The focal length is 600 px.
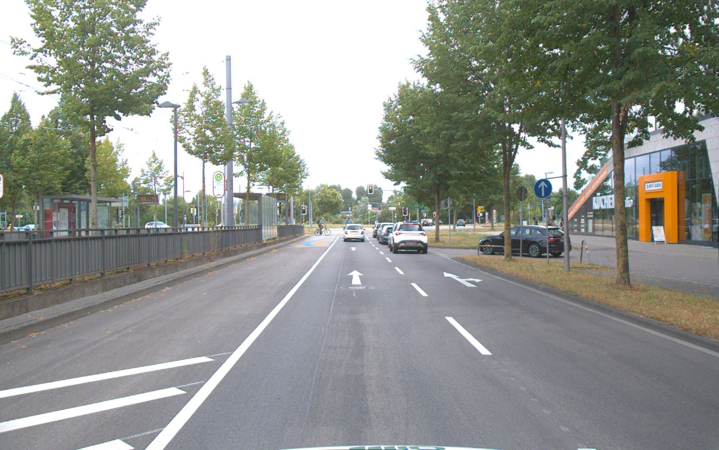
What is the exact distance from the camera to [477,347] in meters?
7.58

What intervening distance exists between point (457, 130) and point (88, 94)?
13573 millimetres

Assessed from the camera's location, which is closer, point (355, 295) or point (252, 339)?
point (252, 339)

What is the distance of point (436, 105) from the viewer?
22807 millimetres

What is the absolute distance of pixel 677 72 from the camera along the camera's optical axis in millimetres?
12177

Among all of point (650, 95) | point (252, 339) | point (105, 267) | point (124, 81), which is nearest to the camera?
point (252, 339)

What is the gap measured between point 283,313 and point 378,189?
6123 cm

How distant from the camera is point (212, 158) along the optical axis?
24313 millimetres

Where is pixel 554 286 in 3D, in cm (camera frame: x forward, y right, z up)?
(1438, 449, -147)

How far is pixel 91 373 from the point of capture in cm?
618

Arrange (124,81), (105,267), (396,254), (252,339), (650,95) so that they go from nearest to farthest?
(252,339)
(650,95)
(105,267)
(124,81)
(396,254)

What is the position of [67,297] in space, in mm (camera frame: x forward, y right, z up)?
(10457, -5149, -1258)

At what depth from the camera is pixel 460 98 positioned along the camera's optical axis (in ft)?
71.5

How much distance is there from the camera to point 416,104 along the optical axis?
2375 cm

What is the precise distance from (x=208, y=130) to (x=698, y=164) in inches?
1745

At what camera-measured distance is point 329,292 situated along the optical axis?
538 inches

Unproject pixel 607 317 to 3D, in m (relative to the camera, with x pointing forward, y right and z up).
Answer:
(10.47, 4.20, -1.58)

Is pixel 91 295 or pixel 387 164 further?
pixel 387 164

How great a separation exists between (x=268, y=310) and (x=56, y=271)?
12.1 feet

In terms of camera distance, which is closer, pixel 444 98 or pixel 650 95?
pixel 650 95

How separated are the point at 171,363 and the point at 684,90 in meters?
10.6

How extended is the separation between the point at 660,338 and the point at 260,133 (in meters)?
28.2

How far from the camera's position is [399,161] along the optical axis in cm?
4395
